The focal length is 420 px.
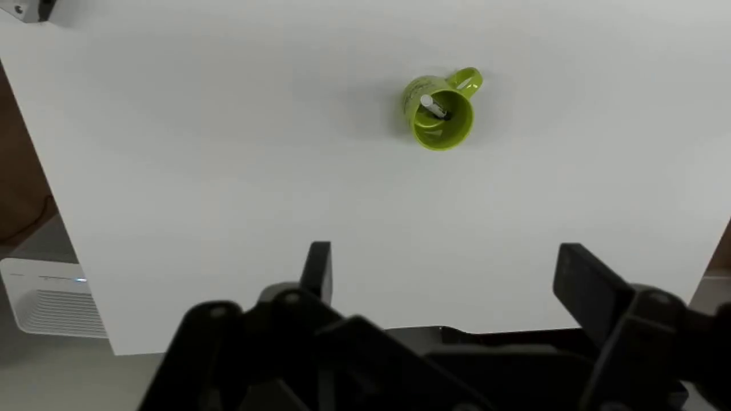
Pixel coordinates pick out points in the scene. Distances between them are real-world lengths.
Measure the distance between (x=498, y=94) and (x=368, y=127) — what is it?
0.21 m

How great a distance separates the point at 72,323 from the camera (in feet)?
3.50

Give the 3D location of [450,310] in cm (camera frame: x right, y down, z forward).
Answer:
(16.8, 21.1, 85.8)

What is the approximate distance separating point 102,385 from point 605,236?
1.23 m

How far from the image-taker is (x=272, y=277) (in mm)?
777

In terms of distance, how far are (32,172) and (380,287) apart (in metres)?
1.58

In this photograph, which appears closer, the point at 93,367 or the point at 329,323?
the point at 329,323

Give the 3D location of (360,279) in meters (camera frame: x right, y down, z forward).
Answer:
(-0.014, 0.138, 0.799)

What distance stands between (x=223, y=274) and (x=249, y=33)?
417 mm

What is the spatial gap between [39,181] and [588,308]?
2030 mm

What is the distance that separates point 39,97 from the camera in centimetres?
59.1

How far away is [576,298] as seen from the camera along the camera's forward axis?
145mm

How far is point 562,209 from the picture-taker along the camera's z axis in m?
0.77

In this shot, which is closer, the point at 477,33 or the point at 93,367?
the point at 477,33

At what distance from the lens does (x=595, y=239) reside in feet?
2.64

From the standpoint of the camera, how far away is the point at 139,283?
754 mm

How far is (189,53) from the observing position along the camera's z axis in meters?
0.58

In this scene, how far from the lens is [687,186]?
76.7 centimetres

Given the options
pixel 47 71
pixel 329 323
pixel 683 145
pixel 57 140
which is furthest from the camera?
pixel 683 145

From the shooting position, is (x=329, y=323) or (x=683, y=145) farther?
(x=683, y=145)

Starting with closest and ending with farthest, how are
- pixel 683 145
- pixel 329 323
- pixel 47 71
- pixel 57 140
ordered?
pixel 329 323 → pixel 47 71 → pixel 57 140 → pixel 683 145

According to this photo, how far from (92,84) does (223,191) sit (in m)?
0.23

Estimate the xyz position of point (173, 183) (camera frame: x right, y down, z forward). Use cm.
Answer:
(-31.1, -3.9, 67.0)
